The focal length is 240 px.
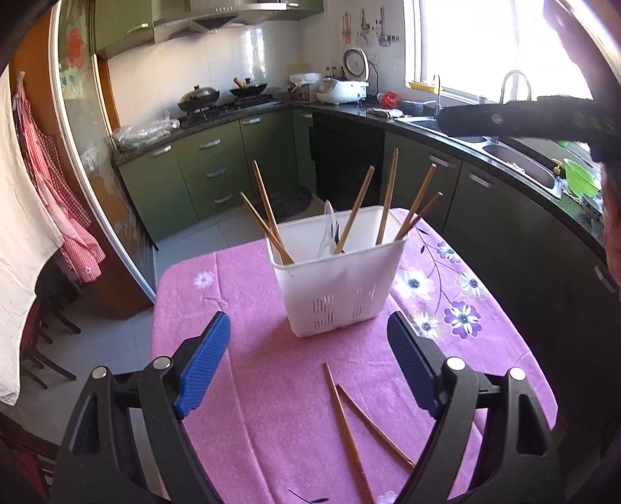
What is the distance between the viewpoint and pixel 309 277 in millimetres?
229

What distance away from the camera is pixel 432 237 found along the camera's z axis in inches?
18.09

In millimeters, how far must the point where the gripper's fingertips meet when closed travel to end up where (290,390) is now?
199

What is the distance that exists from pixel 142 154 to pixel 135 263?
0.687 m

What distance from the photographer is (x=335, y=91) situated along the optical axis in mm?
1199

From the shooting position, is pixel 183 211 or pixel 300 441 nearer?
pixel 300 441

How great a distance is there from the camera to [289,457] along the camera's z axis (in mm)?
204

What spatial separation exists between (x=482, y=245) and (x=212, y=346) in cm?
98.9

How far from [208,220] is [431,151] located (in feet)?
5.215

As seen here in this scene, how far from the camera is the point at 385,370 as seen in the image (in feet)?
0.916

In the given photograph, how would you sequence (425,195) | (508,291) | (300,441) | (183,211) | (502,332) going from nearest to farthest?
(300,441) → (502,332) → (508,291) → (425,195) → (183,211)

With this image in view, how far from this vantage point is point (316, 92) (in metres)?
1.318

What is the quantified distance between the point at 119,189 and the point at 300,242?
1.482 meters

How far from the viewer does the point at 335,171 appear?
143.1 centimetres

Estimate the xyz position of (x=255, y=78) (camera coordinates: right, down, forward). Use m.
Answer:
(-0.464, -1.546, 1.641)

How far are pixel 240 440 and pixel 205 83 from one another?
218.1cm

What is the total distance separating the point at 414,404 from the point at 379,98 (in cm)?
164.1

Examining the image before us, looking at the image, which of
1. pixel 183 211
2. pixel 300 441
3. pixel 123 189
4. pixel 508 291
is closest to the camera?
pixel 300 441

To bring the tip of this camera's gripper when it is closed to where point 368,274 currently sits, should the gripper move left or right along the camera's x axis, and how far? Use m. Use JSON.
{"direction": "right", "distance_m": 0.066}

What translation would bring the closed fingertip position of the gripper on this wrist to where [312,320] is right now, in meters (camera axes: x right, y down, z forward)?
(0.006, 0.048, 0.161)

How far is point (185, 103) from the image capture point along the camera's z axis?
124.5 centimetres

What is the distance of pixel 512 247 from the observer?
24.92 inches

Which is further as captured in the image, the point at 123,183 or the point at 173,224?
the point at 173,224

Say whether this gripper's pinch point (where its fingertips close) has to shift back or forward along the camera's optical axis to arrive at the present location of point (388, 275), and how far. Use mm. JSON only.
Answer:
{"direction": "forward", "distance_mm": 134}

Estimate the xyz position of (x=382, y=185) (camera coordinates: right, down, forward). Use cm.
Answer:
(37.8, -35.1, 113.8)

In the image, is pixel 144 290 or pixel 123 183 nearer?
pixel 144 290

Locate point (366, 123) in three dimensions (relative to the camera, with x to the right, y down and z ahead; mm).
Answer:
(285, -632, 1010)
